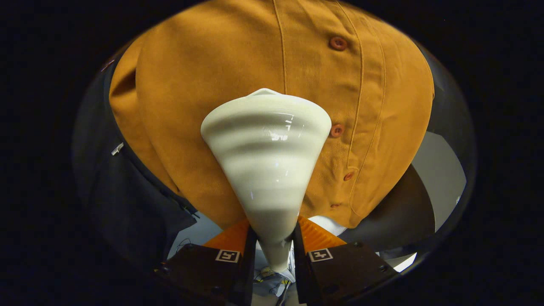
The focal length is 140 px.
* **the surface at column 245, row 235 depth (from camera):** 0.096 meters
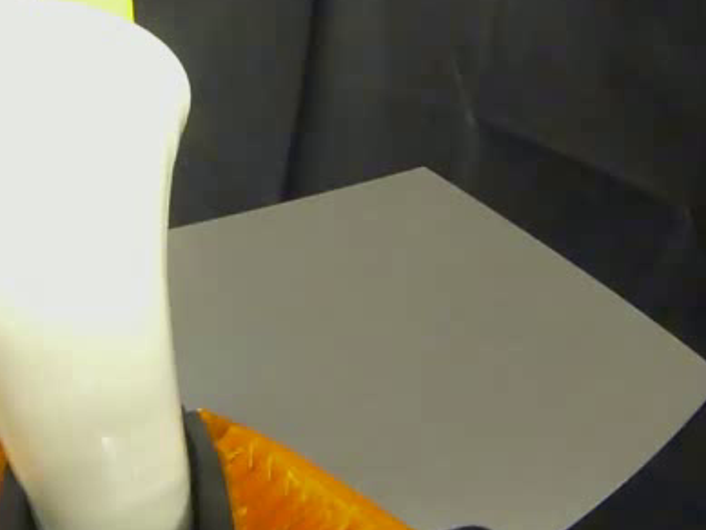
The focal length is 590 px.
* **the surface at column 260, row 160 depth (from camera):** 0.950 meters
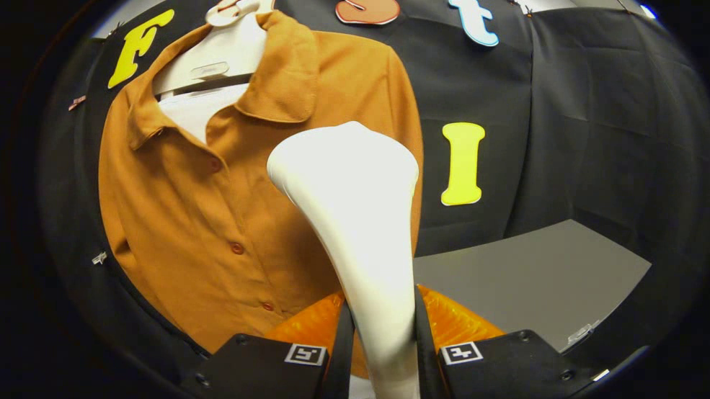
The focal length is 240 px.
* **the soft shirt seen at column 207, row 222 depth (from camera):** 0.201 meters
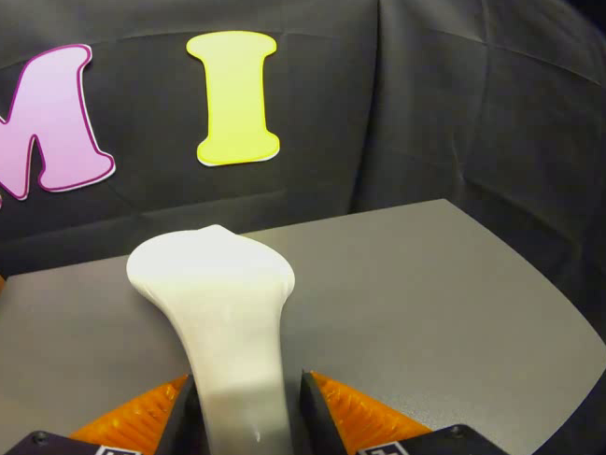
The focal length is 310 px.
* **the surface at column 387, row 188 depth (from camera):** 0.838 meters
